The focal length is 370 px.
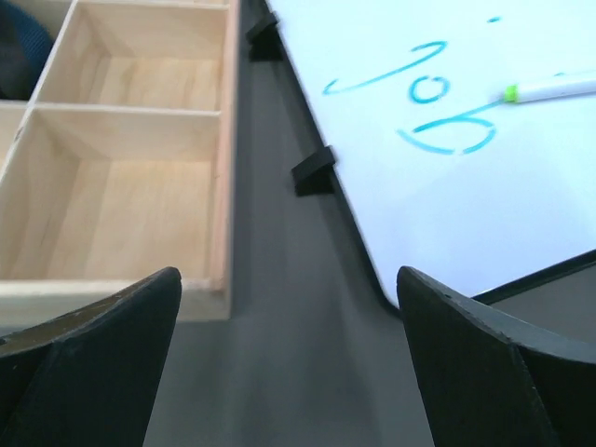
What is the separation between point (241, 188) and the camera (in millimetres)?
247

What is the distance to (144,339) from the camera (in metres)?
0.112

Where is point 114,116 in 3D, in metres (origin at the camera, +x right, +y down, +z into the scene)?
(-0.109, -0.065, 0.214)

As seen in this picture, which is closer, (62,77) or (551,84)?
(551,84)

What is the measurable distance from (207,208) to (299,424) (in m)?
0.135

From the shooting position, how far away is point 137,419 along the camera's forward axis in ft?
0.356

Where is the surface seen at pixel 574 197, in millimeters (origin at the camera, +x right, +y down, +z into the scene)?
(127, -13, 166)

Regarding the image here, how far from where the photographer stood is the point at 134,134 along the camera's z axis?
0.226m

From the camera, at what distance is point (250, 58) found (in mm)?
312

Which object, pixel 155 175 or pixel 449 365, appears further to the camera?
pixel 155 175

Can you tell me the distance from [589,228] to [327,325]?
0.438 feet

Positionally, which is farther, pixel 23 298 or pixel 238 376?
pixel 238 376

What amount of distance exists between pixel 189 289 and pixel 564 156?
18.6 centimetres

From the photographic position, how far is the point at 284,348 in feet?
0.648

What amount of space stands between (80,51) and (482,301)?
0.303m

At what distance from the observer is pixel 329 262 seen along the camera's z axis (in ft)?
0.739

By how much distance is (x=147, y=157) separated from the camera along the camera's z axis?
24.3cm
